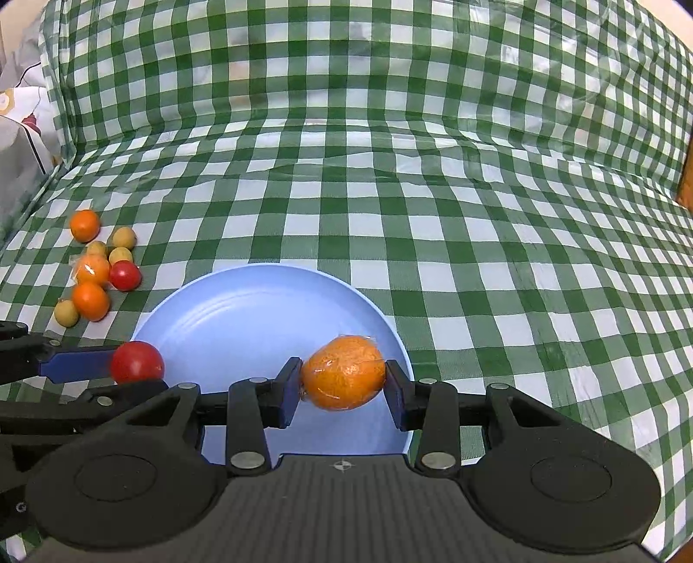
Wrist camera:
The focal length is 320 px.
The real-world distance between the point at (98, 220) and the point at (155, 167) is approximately 13 centimetres.
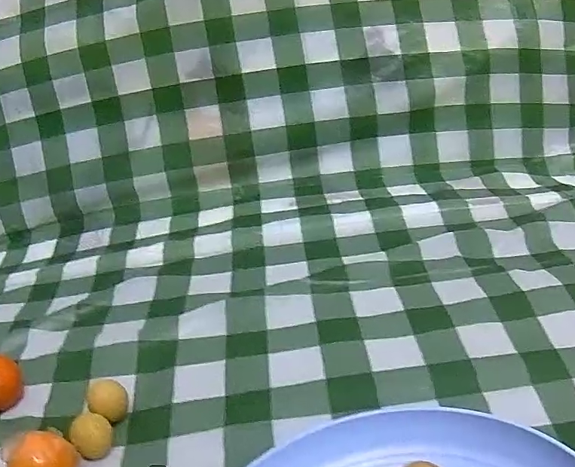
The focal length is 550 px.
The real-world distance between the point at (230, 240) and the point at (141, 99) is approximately 18 centimetres.
